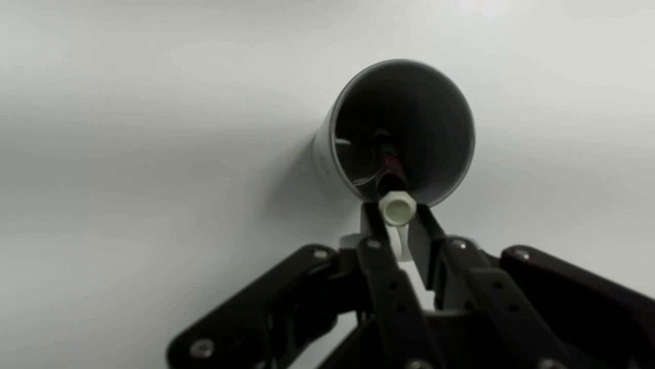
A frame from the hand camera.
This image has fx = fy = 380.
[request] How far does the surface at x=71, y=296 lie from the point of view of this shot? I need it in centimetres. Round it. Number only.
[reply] 29
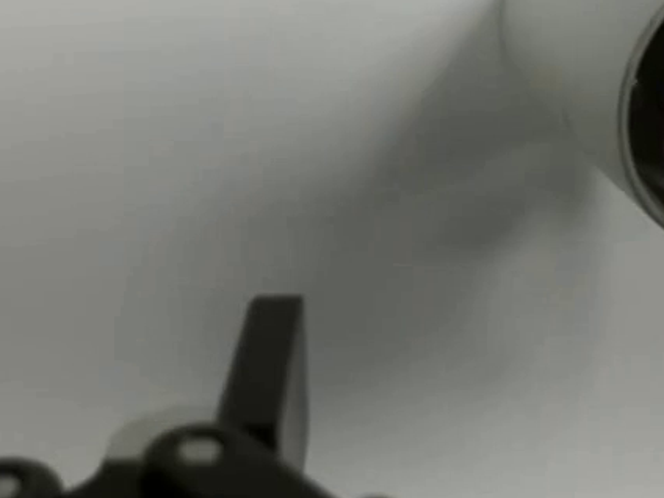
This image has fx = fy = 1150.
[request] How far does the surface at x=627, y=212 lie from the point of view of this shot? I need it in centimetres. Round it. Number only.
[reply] 45
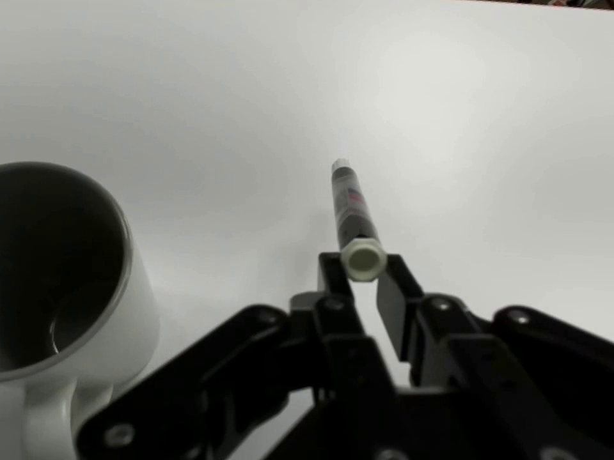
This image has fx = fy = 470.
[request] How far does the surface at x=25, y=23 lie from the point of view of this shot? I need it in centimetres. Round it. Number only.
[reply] 36
